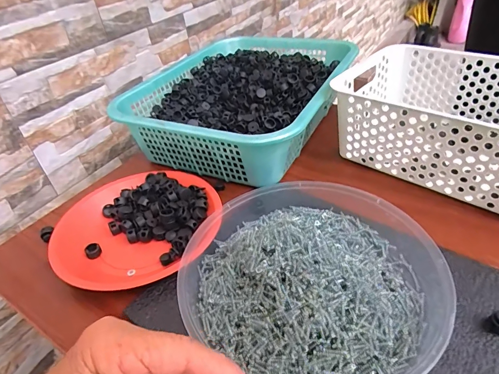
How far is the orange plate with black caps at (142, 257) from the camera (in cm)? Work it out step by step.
Edges: (49, 264), (221, 200)
Real size ≈ 22.6 cm
Size in the image = √((221 − 49)² + (264 − 200)²) = 184 px
Focal length ≈ 340 px
Depth = focal length × real size / size in the image = 340 × 22.6 / 184 = 41.8 cm
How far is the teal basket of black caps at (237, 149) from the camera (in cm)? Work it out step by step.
Edges: (108, 106), (327, 114)
Real size ≈ 37.7 cm
Size in the image = √((327 − 108)² + (114 − 106)²) = 219 px
Depth = focal length × real size / size in the image = 340 × 37.7 / 219 = 58.5 cm
